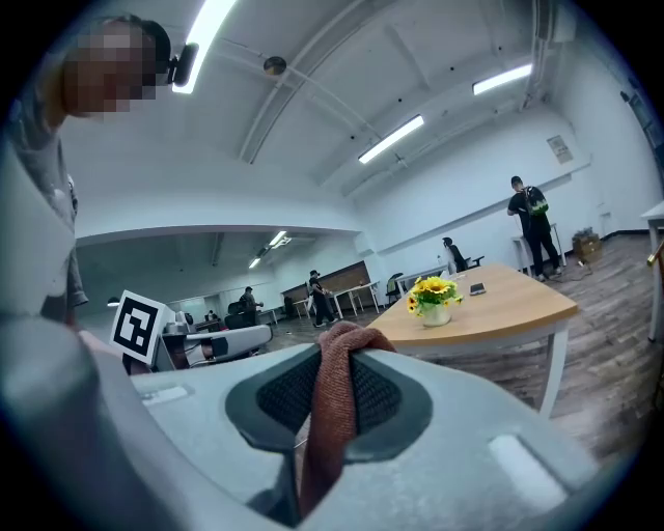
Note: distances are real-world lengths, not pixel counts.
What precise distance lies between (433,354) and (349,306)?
4.458 meters

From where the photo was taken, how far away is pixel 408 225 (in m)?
3.359

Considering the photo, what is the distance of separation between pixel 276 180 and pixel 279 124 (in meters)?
0.943

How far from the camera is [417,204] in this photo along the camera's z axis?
10.251 ft

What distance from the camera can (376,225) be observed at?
3.891 metres

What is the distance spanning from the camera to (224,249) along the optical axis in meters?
4.743

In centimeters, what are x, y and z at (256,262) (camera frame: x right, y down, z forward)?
(-282.2, -9.8, 541.9)

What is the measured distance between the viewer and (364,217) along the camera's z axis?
13.280 feet

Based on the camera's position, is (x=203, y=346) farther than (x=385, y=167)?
No

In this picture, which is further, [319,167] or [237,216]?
[319,167]

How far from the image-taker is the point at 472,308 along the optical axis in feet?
1.585

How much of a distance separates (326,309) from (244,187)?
3271 mm

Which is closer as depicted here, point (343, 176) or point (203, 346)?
point (203, 346)

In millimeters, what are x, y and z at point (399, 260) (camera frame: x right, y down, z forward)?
(1640, -117, 3712)

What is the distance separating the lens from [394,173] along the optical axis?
329.5 centimetres

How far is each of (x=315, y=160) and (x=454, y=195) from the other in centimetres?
290.1

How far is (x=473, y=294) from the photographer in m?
0.593

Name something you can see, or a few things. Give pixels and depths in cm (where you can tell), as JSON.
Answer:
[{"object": "potted plant", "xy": [433, 300], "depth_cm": 47.6}, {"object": "cloth", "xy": [335, 406]}]
